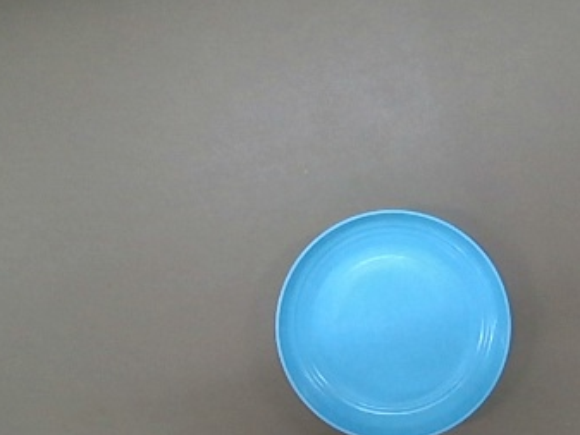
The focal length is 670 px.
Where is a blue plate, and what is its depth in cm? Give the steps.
Location: (394, 312)
Edge pixels: (311, 244), (475, 408)
Span in the image = sqrt((475 - 311)^2 + (408 - 244)^2) = 232 px
True span ≈ 19.4 cm
Depth = focal length * true span / span in the image = 670 * 19.4 / 232 = 56.0 cm
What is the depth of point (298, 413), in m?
0.585
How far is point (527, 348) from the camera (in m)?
0.579
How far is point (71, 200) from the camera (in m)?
0.586
